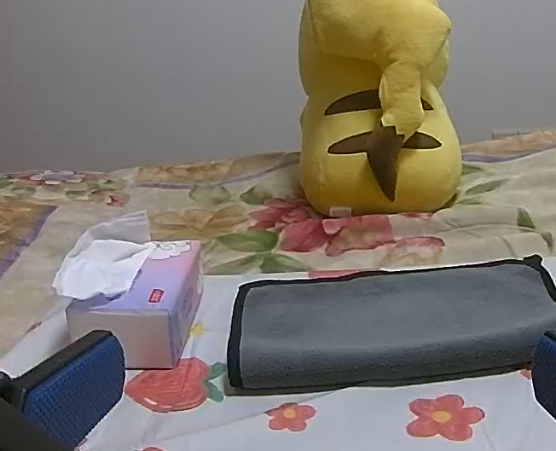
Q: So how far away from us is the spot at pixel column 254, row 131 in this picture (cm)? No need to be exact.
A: 189 cm, roughly.
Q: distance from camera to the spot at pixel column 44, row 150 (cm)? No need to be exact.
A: 193 cm from the camera.
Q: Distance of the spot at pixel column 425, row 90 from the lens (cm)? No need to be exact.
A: About 89 cm.
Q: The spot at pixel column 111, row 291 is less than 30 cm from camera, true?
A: no
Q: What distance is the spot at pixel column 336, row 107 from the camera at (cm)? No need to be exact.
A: The depth is 88 cm.
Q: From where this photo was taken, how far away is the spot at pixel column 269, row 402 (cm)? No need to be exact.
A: It's 46 cm away.
